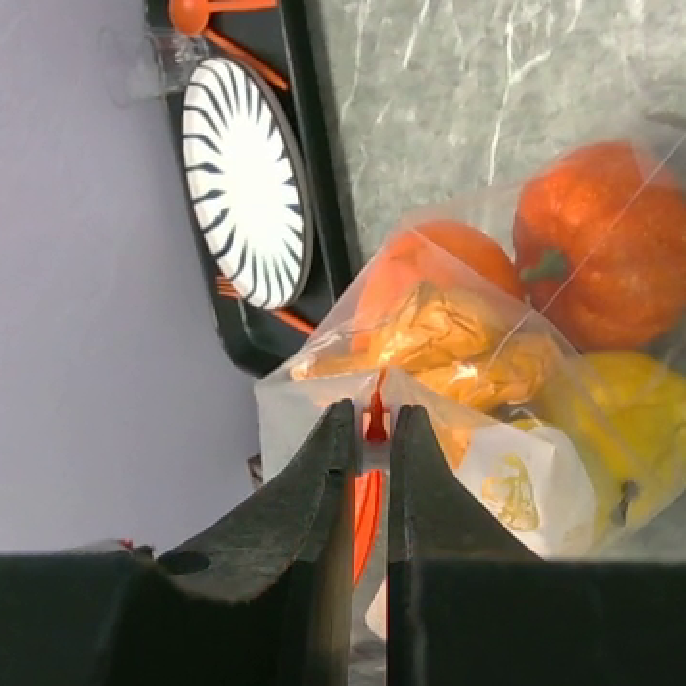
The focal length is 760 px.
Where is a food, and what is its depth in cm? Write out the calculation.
Pixel: (606, 233)
Opposite edges: (563, 160), (652, 338)
Apparent size = √((652 − 563)² + (338 − 160)²) = 199 px
Actual size ≈ 7.4 cm
Distance from the camera = focal length × actual size ÷ apparent size = 760 × 7.4 ÷ 199 = 28.3 cm
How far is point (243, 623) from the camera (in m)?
0.045
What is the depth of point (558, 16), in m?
0.326
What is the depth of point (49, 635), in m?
0.032
